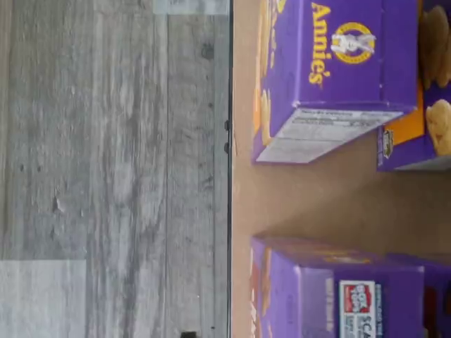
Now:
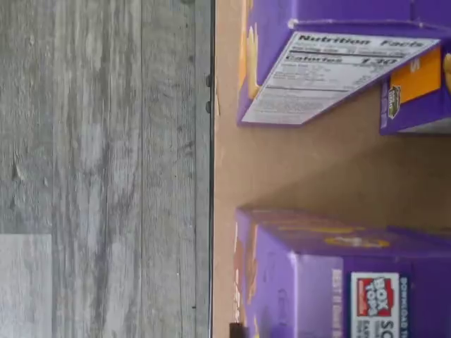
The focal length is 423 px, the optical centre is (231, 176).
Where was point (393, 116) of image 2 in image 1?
[388, 156]
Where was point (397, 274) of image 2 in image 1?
[373, 282]
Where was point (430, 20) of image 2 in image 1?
[393, 100]
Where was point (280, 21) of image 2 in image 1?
[288, 98]
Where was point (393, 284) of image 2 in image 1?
[370, 289]
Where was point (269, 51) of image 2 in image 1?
[279, 115]
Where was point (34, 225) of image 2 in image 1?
[71, 252]
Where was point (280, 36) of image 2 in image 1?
[287, 109]
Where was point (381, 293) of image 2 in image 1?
[362, 296]
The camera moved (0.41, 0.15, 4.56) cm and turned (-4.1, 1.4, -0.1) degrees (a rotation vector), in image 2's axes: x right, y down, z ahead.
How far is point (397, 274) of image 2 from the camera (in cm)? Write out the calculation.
In image 1: (373, 282)
Lens distortion: small
Corrected for the turn = (373, 282) rotated by (4.1, -1.4, 0.1) degrees = (359, 250)
Parallax in x = 359 − 397 = -38 px
Pixels from centre = 359 − 231 = 128 px
Depth = (focal length × move right − pixels from centre × move ahead) ÷ parallax = (423 × 0.41 − 128 × 4.56) ÷ (-38) = (173.43 − 583.68) ÷ (-38) = -410.25 ÷ (-38) = 10.8 cm
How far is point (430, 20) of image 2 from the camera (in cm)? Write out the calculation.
In image 1: (393, 100)
Lens distortion: small
Corrected for the turn = (393, 100) rotated by (4.1, -1.4, 0.1) degrees = (384, 69)
Parallax in y = 69 − 20 = 49 px
Pixels from centre = 69 − 176 = -107 px
Depth = (focal length × move down − pixels from centre × move ahead) ÷ parallax = (423 × 0.15 − (-107) × 4.56) ÷ 49 = (63.45 − (-487.92)) ÷ 49 = 551.37 ÷ 49 = 11.3 cm
